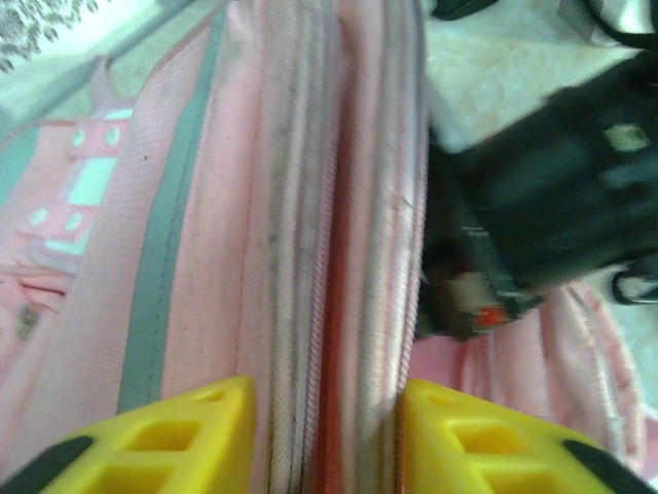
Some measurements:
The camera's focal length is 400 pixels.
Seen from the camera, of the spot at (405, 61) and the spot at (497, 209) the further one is the spot at (497, 209).
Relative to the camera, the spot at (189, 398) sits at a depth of eight centimetres.
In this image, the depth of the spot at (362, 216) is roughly nine centimetres.
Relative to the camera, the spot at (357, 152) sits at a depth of ten centimetres.
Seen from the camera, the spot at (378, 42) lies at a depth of ten centimetres.
